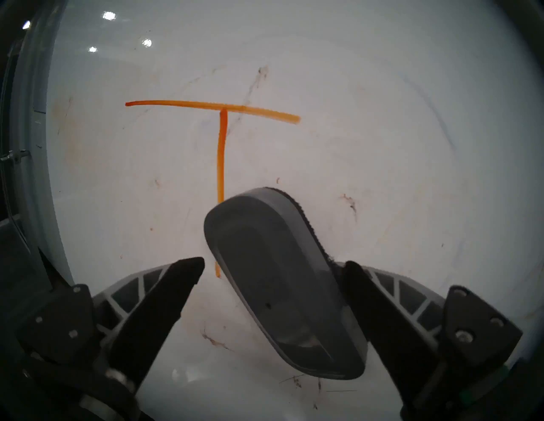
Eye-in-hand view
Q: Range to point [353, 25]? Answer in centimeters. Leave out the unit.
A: 7.7
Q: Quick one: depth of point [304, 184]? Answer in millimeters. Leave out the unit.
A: 108
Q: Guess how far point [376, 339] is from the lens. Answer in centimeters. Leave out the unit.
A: 7.1
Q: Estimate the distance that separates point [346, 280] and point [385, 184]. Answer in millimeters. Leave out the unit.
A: 53
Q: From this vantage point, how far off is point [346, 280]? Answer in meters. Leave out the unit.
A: 0.106
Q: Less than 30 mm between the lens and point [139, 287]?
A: no
